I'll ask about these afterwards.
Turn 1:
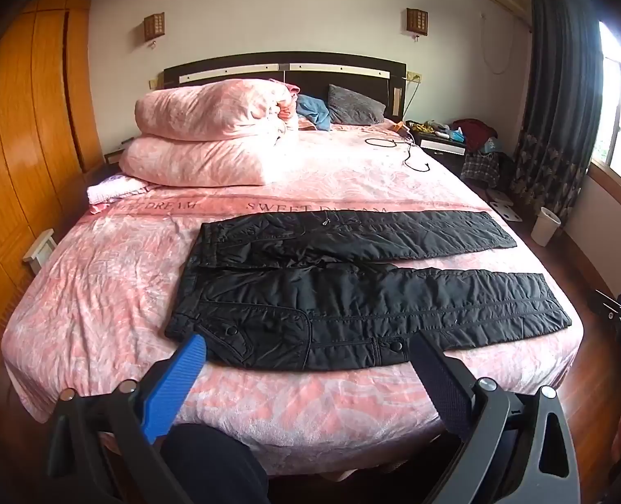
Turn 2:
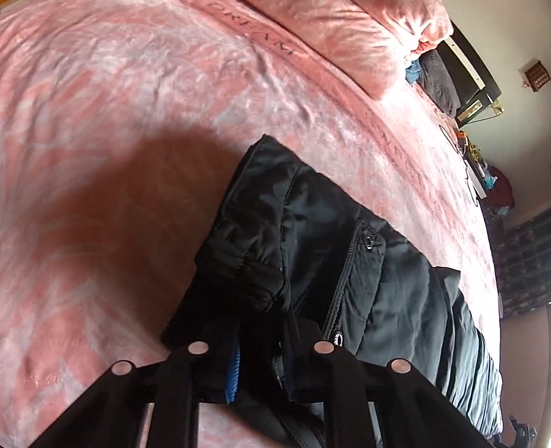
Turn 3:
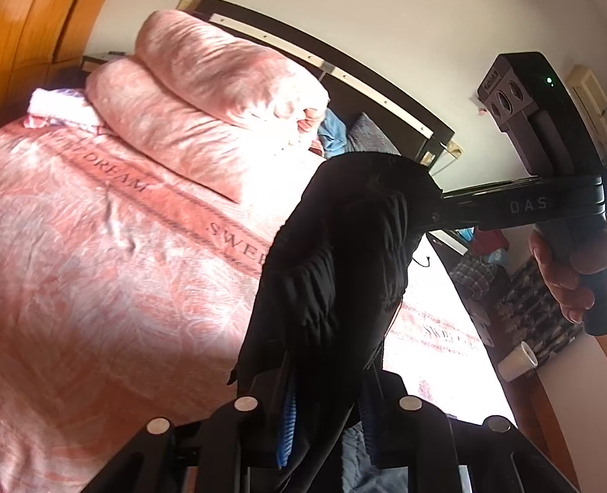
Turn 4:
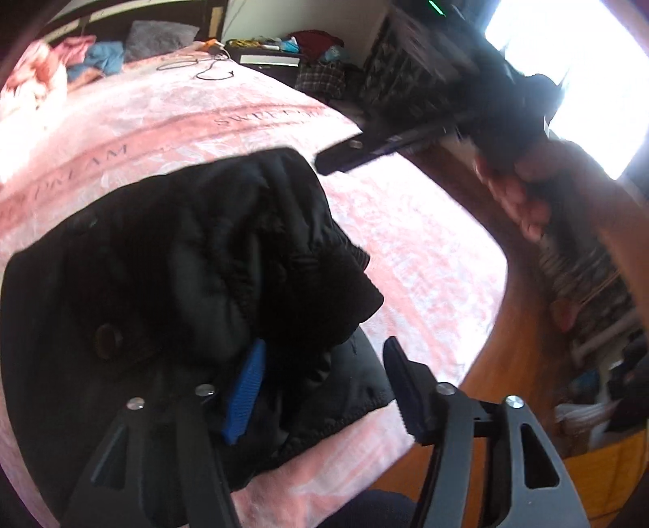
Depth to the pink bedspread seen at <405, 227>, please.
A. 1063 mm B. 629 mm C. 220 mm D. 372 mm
D
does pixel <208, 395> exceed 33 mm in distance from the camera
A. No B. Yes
B
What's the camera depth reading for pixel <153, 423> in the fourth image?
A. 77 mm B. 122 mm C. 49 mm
C
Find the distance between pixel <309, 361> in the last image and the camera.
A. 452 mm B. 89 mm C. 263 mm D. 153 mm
D
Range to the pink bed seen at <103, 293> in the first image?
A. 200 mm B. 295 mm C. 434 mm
C
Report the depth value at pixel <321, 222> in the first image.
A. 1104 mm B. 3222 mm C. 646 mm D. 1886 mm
C
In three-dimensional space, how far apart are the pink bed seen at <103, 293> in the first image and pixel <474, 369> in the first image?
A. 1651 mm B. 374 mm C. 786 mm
C
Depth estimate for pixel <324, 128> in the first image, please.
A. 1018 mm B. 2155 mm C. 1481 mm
C
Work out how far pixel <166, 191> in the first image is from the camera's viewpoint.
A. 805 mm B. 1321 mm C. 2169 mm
A
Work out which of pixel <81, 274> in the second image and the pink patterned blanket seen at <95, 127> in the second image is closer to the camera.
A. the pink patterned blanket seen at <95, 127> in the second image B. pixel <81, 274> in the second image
B
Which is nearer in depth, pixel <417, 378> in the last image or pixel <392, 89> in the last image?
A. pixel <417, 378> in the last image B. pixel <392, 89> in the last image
A
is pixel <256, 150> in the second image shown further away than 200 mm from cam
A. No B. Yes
A
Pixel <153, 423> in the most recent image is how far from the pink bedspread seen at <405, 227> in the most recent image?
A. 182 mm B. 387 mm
B
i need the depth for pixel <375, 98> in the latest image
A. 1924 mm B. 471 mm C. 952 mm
A
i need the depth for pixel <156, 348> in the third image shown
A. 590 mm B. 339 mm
B
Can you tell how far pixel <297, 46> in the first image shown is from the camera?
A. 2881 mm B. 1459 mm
B
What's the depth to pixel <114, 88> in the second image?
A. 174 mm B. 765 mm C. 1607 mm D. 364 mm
A
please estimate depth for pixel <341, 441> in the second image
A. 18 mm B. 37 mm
B
